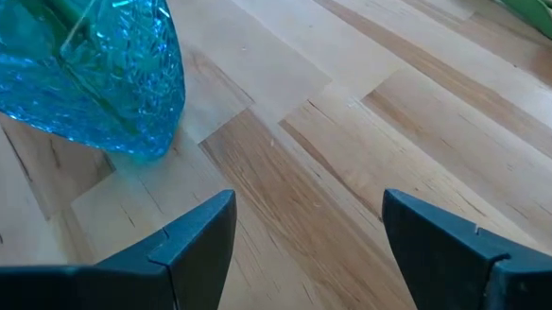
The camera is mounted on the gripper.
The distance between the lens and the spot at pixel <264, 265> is 14.9 centimeters.
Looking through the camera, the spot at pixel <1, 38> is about 10.3 centimeters away.
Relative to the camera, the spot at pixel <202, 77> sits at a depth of 20.5 centimeters.
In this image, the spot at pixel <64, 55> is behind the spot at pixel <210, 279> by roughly 2.9 centimeters.
